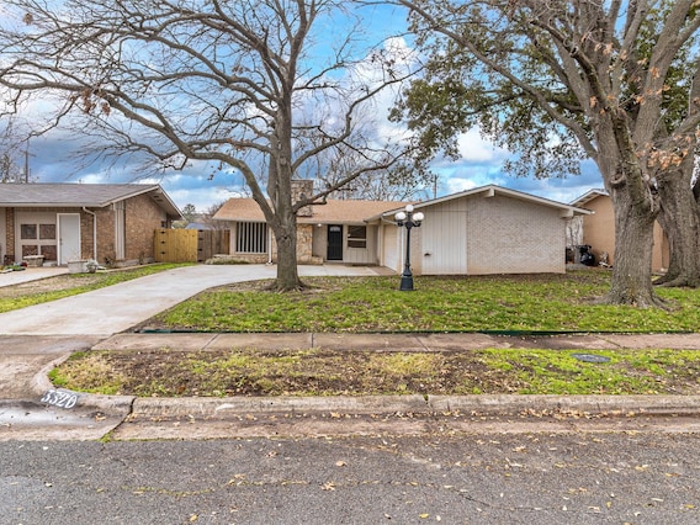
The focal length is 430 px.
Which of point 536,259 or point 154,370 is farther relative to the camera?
point 536,259

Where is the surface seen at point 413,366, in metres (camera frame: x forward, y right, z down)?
(5.37, 0.79, 1.31)

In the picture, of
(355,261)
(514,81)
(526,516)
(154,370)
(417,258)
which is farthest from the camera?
(355,261)

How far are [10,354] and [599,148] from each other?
40.5 feet

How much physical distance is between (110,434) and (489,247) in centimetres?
1624

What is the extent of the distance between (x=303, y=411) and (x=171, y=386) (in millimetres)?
1567

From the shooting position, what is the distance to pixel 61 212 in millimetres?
19253

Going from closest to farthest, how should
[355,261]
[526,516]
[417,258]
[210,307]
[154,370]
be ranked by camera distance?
[526,516]
[154,370]
[210,307]
[417,258]
[355,261]

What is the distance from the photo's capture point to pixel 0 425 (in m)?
3.92

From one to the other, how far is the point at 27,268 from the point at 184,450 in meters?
19.8

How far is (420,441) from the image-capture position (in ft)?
12.0

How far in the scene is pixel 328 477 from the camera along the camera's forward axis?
3056mm

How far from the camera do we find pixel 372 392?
457 centimetres

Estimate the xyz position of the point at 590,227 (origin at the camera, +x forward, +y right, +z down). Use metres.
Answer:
(24.77, 13.81, -2.01)

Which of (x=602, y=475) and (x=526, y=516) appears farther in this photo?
(x=602, y=475)

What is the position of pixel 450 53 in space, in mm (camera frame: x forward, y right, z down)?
(13237, 3091, -6443)

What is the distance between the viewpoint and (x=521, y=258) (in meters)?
18.0

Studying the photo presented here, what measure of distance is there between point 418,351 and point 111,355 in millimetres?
4282

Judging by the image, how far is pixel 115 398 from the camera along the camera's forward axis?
4.34 meters

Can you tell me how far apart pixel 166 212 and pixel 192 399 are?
25.7m

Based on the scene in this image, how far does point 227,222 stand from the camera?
23.8 m

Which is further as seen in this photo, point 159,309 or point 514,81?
point 514,81

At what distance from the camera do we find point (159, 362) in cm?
550
